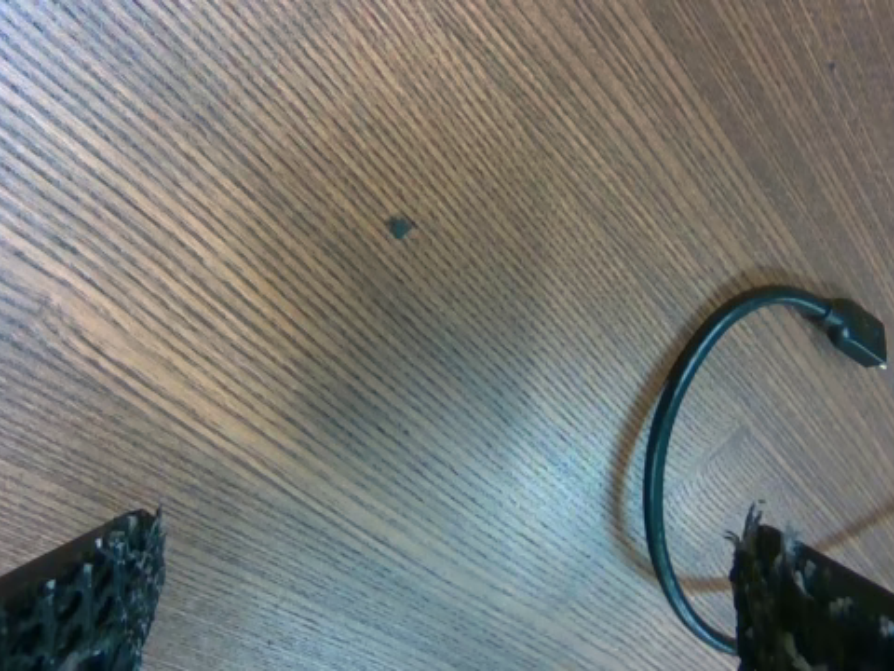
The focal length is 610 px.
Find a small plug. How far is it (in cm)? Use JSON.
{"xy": [855, 332], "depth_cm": 18.5}
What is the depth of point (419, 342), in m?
0.144
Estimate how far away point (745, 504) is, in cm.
20.7
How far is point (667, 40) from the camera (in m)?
0.139
